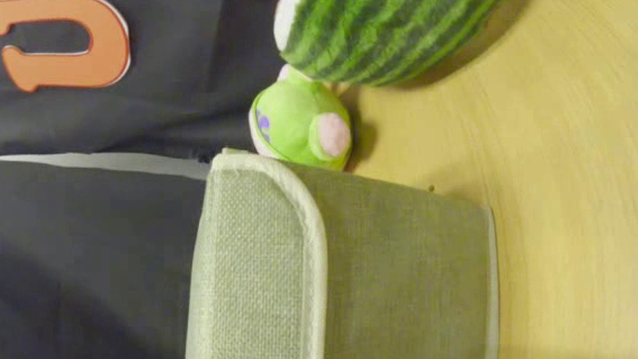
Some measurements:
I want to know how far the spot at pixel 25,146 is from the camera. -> Approx. 0.745 m.
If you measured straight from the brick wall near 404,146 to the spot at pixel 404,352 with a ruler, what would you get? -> I don't see the brick wall anywhere in the frame.
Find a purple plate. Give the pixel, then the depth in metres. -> I can't spot any purple plate.
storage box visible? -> Yes.
